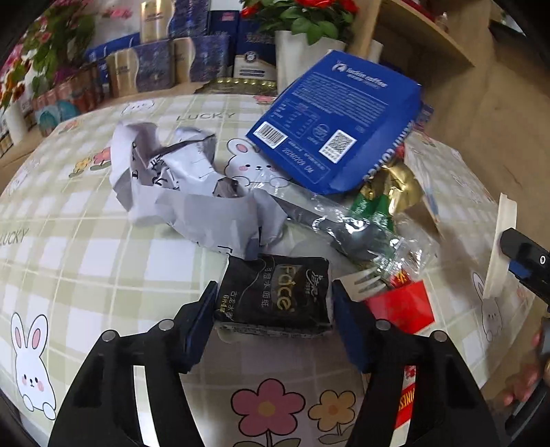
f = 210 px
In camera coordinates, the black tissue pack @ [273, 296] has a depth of 0.107 meters.
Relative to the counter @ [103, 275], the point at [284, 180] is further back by 0.091 meters.
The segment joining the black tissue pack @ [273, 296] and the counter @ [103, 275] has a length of 0.126 meters.
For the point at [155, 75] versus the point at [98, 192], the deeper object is the point at [155, 75].
